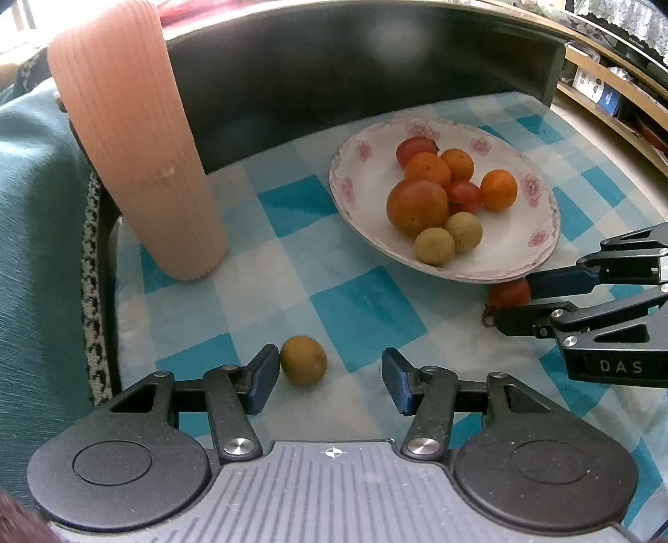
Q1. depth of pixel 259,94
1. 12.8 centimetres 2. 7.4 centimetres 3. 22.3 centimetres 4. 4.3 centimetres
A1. 3

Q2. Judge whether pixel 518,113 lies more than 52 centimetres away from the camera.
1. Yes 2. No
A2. 2

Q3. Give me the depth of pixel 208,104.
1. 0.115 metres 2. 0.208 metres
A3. 2

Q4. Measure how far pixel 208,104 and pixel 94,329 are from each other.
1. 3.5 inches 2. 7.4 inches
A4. 2

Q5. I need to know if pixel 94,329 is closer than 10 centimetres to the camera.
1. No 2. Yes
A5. 1

